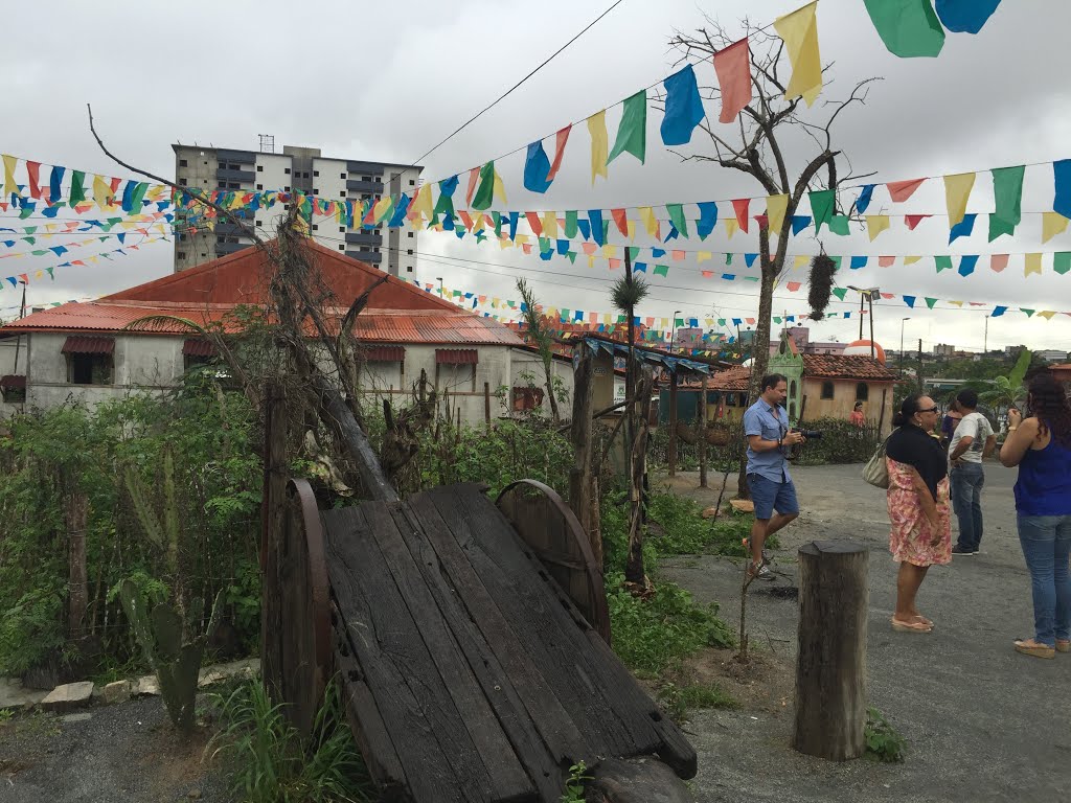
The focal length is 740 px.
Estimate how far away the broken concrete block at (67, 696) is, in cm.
420.7
